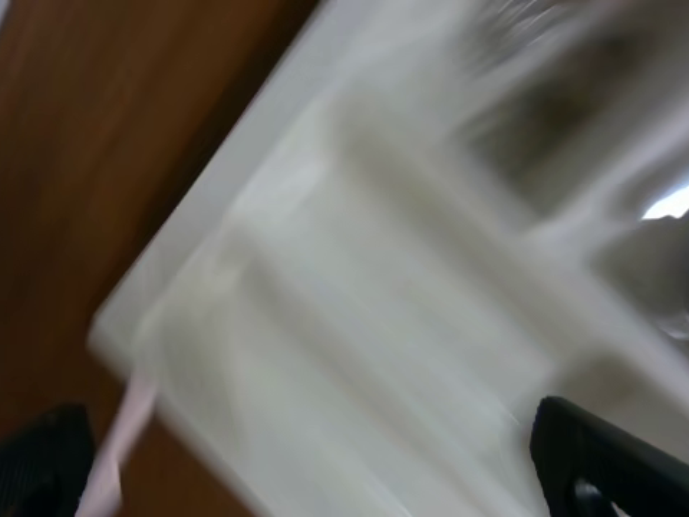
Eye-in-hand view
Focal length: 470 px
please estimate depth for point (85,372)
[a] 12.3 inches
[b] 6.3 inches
[a]
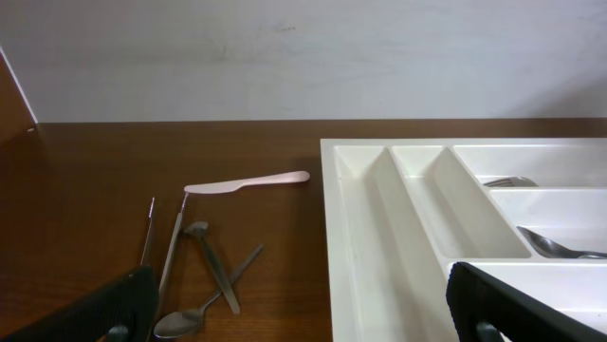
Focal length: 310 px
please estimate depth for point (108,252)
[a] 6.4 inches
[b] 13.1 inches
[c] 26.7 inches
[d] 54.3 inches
[b]
